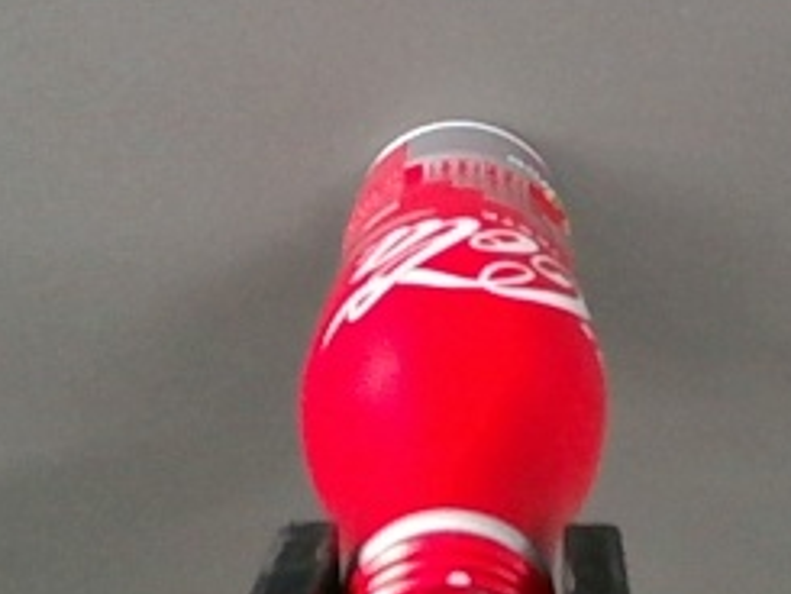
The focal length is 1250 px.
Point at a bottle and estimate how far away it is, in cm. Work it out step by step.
Location: (456, 372)
Edge pixels: (311, 468), (595, 468)
Size in pixels = 595 - 311 = 284 px
Physical size: about 4.1 cm
Depth = focal length * physical size / size in pixels = 1250 * 4.1 / 284 = 18.0 cm
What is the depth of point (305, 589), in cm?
13.6
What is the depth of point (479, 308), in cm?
18.9
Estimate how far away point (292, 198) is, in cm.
31.4
